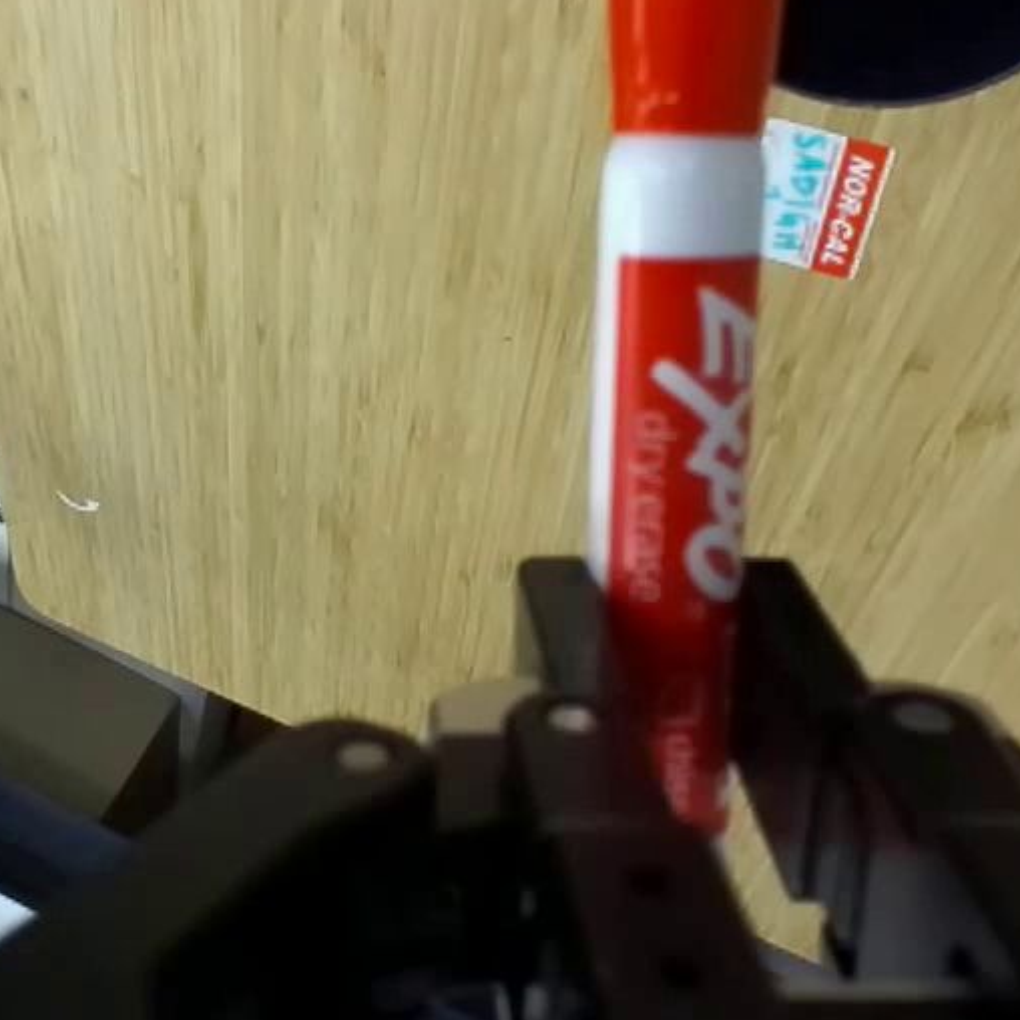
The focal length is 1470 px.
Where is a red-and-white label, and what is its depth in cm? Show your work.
Pixel: (685, 296)
Edge pixels: (609, 538), (741, 544)
Size in the image = √((741 − 609)² + (544 − 538)²) = 132 px
Actual size ≈ 1.4 cm
Depth = focal length × actual size ÷ size in the image = 1470 × 1.4 ÷ 132 = 15.6 cm
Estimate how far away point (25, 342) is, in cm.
67.8
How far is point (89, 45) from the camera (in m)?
0.529
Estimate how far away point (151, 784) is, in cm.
103.8
